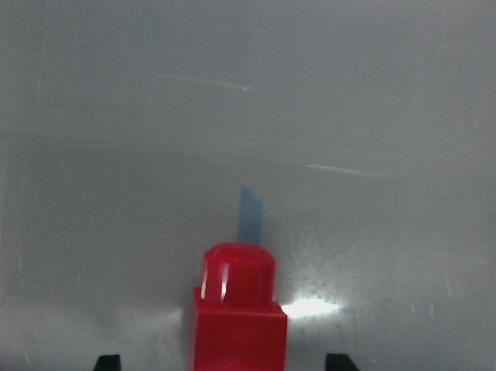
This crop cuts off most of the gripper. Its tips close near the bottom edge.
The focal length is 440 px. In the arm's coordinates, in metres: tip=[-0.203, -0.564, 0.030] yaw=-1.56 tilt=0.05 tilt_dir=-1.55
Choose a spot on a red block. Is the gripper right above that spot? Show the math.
Red block: at (239, 327)
Where the gripper would land: (226, 369)
Offset right in the picture ≈ 0.003 m
Offset up in the picture ≈ 0.019 m
Picture right, in the arm's axes = (cos(yaw), sin(yaw)) = (cos(-1.56), sin(-1.56)) = (0.011, -1.000)
Picture up, in the arm's axes = (-sin(yaw), cos(yaw)) = (1.000, 0.011)
Move = offset right × picture right + offset up × picture up = 0.003 × (0.011, -1.000) + 0.019 × (1.000, 0.011) = (0.019, -0.003) m
New position = tip + move = (-0.203, -0.564) + (0.019, -0.003) = (-0.184, -0.567) m
Length of the move = √(0.019² + (-0.003)²) = 0.019 m
Lined up (within 0.02 m)? 0.019 < 0.02, so yes
